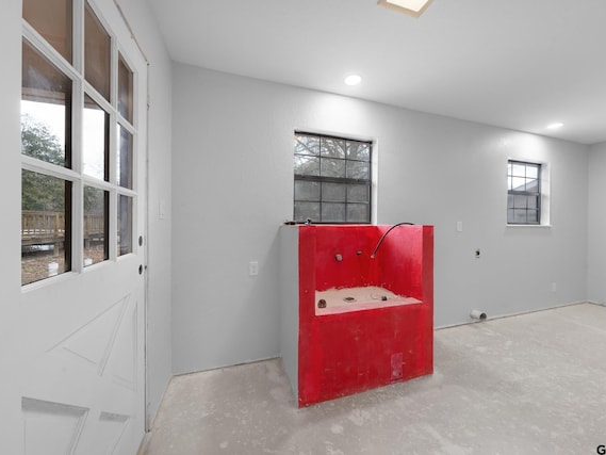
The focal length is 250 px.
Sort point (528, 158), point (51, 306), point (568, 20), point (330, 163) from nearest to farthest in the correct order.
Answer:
1. point (51, 306)
2. point (568, 20)
3. point (330, 163)
4. point (528, 158)

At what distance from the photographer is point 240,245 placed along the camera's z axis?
7.12 feet

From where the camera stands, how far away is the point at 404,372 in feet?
6.27

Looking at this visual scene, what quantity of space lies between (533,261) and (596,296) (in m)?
1.43

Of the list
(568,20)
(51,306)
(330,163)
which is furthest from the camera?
(330,163)

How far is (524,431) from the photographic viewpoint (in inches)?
56.7

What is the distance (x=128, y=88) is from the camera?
1259mm

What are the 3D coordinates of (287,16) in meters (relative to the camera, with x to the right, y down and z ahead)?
(-0.10, -1.29, 1.55)

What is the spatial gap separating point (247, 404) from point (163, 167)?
170cm

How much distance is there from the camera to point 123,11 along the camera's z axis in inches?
44.4

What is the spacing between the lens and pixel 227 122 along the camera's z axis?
212 cm

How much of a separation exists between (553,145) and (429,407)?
4.01 m

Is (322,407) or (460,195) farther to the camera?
(460,195)

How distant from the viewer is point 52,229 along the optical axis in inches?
29.9

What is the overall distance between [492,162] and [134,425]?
4.06 meters

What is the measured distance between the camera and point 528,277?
10.8ft

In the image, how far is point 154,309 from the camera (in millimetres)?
1598

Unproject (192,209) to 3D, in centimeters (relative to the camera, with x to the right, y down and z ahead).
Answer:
(-89, -14, 205)

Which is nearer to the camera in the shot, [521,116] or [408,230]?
[408,230]

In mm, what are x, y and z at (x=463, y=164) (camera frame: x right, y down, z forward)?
(1900, -739, 2929)

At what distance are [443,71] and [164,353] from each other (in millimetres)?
3071

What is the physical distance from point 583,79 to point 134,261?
364cm

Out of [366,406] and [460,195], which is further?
[460,195]
